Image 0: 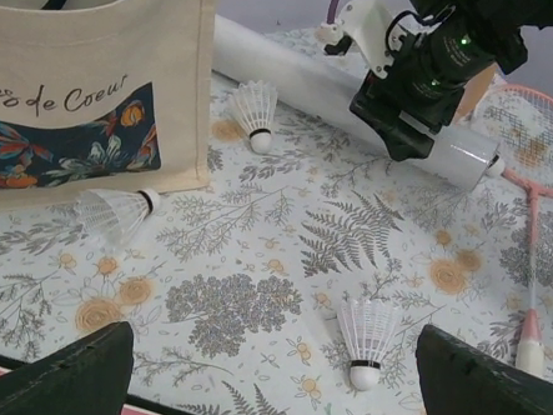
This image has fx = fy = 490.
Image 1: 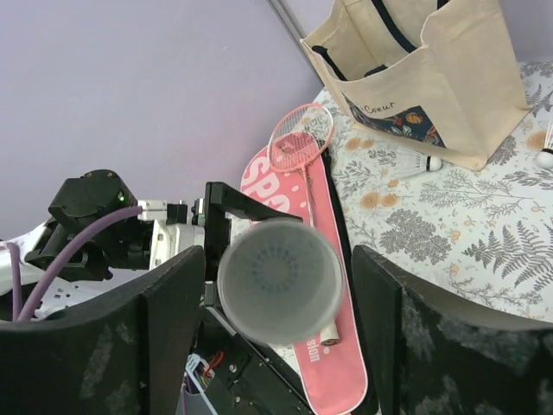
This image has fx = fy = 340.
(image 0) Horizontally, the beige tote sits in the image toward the left.
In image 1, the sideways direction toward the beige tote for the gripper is right.
